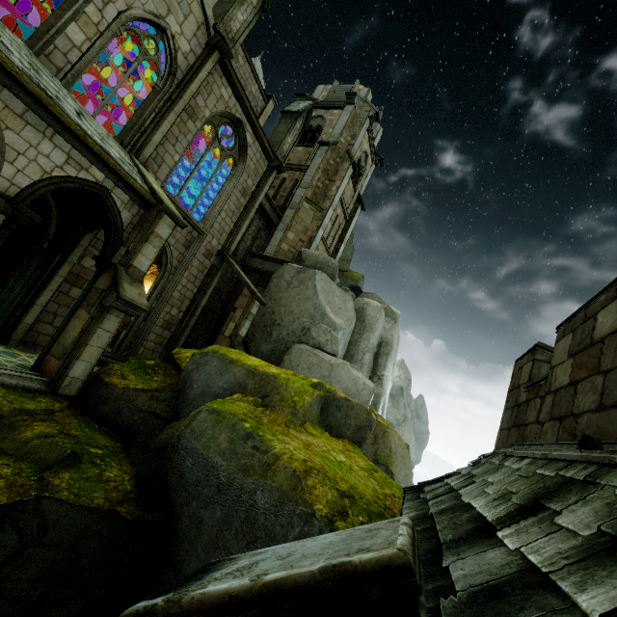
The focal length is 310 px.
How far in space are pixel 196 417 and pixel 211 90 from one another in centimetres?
1345

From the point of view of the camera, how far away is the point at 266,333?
50.7 ft

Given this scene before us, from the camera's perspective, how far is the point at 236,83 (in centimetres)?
1376

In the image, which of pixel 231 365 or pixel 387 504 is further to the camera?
pixel 231 365

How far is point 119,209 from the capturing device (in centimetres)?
833

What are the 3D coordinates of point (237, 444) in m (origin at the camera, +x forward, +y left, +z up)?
(5.34, 1.23, -2.36)

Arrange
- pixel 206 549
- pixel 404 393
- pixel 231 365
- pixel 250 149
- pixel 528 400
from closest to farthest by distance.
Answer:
pixel 206 549, pixel 528 400, pixel 231 365, pixel 250 149, pixel 404 393

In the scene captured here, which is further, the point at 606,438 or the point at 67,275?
the point at 67,275

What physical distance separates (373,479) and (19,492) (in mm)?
5697

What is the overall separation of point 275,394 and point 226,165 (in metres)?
15.0

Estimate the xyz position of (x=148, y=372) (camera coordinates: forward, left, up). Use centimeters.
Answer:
(986, 510, -205)

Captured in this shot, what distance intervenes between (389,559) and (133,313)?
8.83 m

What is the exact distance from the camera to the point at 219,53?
1227 centimetres

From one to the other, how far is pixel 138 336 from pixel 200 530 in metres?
10.5

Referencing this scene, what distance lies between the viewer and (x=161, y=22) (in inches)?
417

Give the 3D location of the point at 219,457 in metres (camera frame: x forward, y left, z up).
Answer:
(5.29, 1.53, -2.55)

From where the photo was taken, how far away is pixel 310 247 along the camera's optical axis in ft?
63.6

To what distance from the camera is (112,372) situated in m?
8.65

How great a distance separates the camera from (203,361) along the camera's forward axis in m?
8.55

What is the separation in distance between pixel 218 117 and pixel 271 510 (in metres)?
15.6

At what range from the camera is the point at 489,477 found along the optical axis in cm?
378

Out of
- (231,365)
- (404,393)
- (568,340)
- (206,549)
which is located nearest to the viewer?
(568,340)

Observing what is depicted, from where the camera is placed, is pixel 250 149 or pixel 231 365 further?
pixel 250 149
